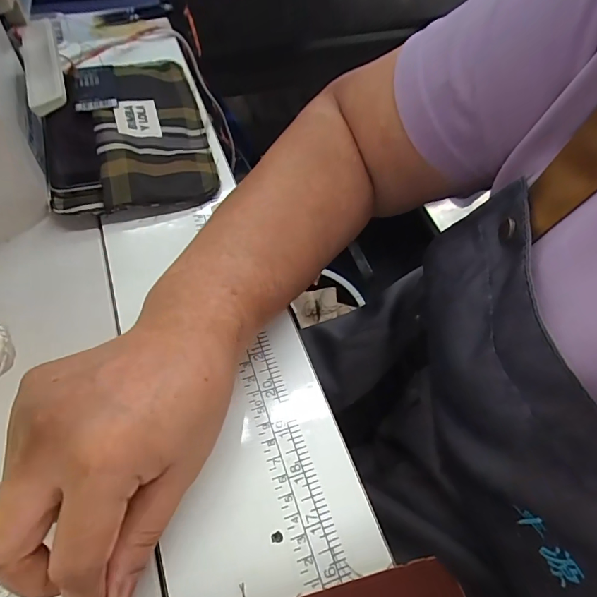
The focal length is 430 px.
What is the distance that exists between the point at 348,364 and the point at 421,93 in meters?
0.27

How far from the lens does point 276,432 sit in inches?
9.52

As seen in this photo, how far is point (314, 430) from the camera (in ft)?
0.80

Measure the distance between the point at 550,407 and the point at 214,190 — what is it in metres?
0.27

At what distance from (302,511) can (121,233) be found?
0.740 feet

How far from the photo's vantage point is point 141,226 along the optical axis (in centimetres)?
31.7

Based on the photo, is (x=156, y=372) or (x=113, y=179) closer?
(x=156, y=372)

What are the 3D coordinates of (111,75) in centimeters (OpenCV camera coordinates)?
(-17.0, -20.3, 38.9)

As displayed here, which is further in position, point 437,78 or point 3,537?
point 437,78

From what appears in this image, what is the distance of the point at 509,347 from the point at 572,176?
0.09 m

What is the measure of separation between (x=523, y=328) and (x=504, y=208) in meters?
0.08

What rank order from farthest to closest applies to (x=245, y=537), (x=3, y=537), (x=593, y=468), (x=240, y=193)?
(x=240, y=193) → (x=245, y=537) → (x=593, y=468) → (x=3, y=537)

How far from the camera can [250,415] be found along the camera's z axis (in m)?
0.25

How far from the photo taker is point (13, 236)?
30.2 cm

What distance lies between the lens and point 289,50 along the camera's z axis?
3.846 ft

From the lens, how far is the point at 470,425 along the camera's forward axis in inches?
9.56

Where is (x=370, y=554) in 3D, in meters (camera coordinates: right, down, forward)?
(0.036, 0.127, 0.212)

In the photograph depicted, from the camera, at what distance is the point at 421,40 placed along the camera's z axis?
281mm

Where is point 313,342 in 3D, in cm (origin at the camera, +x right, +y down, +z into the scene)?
(1.7, 5.0, 48.5)

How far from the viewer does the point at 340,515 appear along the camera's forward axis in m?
0.22

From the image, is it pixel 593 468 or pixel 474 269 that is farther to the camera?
pixel 474 269

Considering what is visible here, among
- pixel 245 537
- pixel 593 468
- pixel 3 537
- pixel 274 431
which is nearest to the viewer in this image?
pixel 3 537

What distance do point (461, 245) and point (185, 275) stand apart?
0.17m
